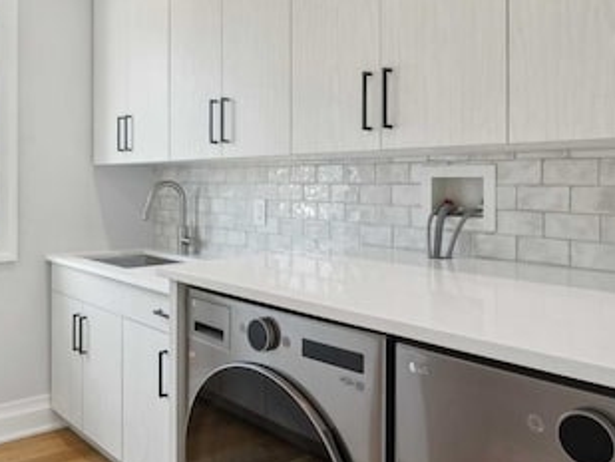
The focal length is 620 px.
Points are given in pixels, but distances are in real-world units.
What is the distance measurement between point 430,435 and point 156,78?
204 cm

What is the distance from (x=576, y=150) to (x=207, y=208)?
5.73ft

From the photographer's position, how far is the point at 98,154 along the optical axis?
309 centimetres

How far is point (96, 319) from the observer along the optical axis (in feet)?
8.52

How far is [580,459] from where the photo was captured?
89cm

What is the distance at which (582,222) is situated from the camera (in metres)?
1.76

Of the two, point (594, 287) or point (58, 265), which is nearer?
point (594, 287)

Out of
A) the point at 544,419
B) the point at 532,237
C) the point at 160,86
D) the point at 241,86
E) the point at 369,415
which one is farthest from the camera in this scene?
the point at 160,86

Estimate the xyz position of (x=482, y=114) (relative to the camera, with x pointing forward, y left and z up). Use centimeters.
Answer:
(157, -41, 28)

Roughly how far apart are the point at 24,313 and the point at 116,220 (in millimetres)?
680

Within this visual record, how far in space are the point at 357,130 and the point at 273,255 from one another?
1.63 ft

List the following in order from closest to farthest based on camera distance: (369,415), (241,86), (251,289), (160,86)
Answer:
(369,415)
(251,289)
(241,86)
(160,86)

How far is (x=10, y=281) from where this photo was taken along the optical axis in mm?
2888

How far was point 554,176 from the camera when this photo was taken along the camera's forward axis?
1.81 m

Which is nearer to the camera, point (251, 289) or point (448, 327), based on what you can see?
point (448, 327)

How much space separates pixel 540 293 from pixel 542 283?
0.46 feet

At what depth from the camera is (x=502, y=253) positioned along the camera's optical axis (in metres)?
1.92

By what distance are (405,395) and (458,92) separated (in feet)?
2.69

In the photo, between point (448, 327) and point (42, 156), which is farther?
point (42, 156)

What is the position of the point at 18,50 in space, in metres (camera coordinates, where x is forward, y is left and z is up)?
(2.85, 1.39, 0.87)

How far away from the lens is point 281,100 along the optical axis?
6.77 ft

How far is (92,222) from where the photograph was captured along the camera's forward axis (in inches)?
125

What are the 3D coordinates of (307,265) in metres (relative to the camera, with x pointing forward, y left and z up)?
(1.81, 0.01, -0.10)
